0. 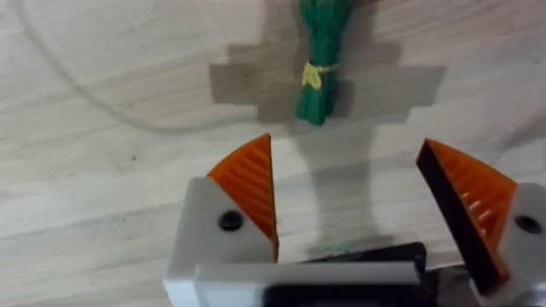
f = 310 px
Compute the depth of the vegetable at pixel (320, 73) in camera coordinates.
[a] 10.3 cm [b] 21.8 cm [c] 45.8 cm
[b] 21.8 cm
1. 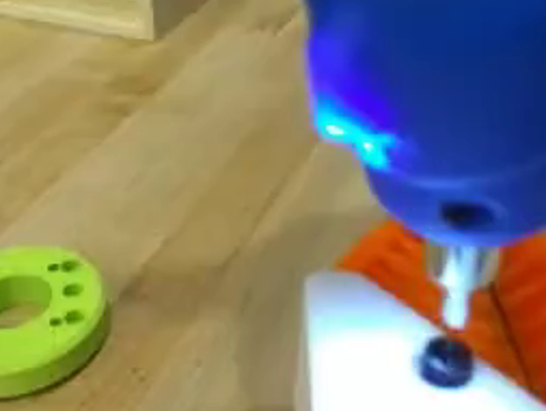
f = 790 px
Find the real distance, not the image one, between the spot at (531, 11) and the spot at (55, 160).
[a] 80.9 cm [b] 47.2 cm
[b] 47.2 cm
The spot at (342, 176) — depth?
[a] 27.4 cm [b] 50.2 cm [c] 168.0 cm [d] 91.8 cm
[b] 50.2 cm
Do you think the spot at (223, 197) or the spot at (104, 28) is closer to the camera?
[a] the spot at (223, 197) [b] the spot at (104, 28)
[a] the spot at (223, 197)
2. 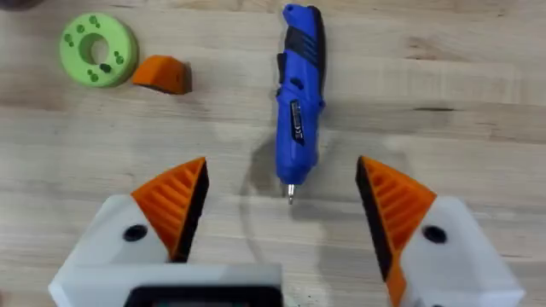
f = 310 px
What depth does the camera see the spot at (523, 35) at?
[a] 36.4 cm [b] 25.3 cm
[a] 36.4 cm
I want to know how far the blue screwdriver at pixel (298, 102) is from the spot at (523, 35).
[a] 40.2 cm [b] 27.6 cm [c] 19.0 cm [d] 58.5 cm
[b] 27.6 cm
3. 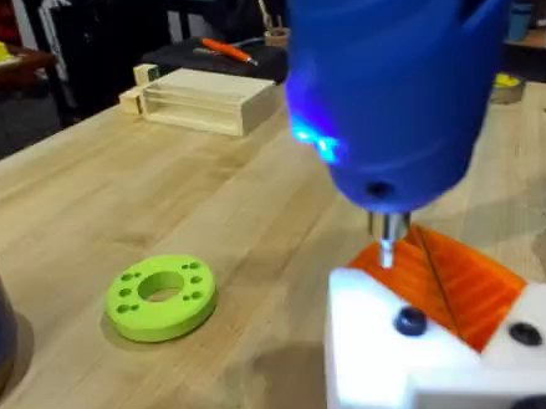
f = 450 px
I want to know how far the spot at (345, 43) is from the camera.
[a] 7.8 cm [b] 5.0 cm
[a] 7.8 cm
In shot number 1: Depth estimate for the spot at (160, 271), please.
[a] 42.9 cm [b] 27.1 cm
[a] 42.9 cm
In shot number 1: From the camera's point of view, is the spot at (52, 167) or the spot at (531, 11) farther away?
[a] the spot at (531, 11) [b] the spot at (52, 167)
[b] the spot at (52, 167)
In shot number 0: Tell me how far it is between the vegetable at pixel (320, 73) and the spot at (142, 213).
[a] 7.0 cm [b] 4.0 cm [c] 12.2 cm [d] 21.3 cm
[d] 21.3 cm
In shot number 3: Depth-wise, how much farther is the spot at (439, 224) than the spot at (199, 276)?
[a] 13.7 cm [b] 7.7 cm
[b] 7.7 cm
